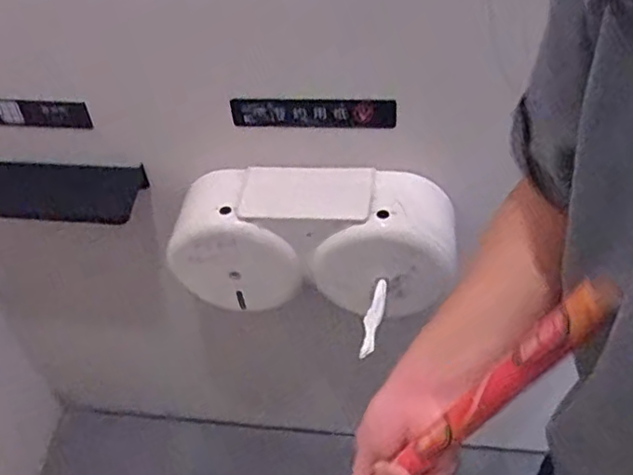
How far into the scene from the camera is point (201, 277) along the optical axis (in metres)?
0.810

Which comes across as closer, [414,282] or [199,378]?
[414,282]

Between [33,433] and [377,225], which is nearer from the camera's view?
[377,225]

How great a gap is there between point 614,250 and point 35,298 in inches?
39.95

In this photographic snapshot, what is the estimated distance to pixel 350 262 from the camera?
2.561 ft

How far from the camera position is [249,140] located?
0.779 metres

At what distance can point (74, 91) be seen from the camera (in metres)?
0.731

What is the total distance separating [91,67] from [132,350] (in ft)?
2.227

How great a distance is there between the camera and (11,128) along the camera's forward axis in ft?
2.572

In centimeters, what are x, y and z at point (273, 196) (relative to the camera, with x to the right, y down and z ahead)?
(-5.2, -4.8, 75.9)

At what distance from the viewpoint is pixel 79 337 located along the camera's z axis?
3.863 ft

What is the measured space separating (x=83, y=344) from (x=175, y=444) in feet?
0.945

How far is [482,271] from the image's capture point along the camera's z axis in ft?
1.461

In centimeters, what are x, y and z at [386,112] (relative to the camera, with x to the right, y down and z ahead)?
(8.0, -14.2, 72.0)

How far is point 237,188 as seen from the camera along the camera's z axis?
2.630 ft

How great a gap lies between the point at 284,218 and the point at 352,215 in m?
0.079

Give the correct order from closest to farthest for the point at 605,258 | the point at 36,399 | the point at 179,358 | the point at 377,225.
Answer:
the point at 605,258 < the point at 377,225 < the point at 36,399 < the point at 179,358

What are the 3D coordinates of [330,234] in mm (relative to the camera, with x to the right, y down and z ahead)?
(17, -4, 747)

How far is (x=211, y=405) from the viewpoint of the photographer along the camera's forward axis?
1.320 metres

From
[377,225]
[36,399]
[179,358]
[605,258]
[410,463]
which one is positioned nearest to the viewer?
[605,258]

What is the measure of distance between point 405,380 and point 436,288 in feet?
1.219

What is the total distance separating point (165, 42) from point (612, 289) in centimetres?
57.8

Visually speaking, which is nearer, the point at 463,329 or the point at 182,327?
the point at 463,329
